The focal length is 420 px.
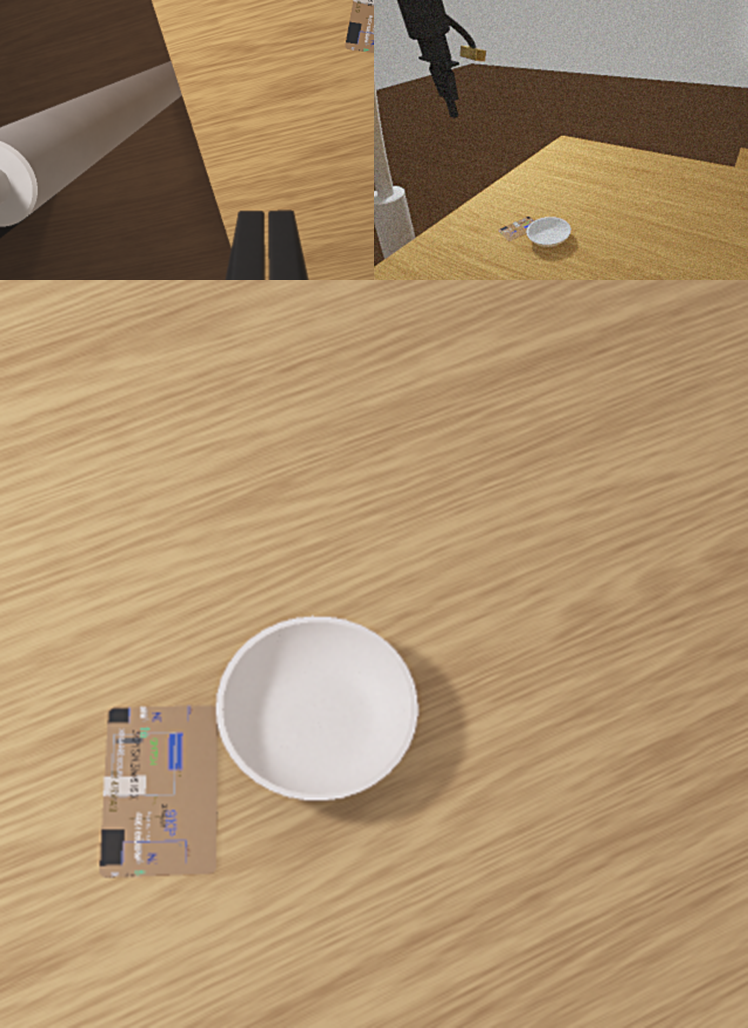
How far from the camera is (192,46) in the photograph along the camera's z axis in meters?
0.379

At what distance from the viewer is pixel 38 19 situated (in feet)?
4.010

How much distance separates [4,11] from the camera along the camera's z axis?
1.236 m

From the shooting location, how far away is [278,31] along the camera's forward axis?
1.179 feet

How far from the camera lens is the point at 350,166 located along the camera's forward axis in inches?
14.89

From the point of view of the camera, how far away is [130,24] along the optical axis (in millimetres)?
1172

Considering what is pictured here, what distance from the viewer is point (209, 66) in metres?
0.381
